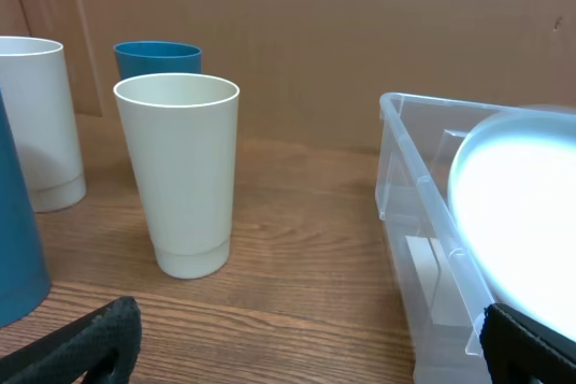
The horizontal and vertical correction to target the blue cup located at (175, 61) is 141 millimeters left and 35 millimeters up.
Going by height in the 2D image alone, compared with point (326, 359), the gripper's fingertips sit higher.
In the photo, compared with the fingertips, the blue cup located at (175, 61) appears higher.
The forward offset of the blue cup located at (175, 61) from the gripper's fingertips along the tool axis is 303 millimeters.
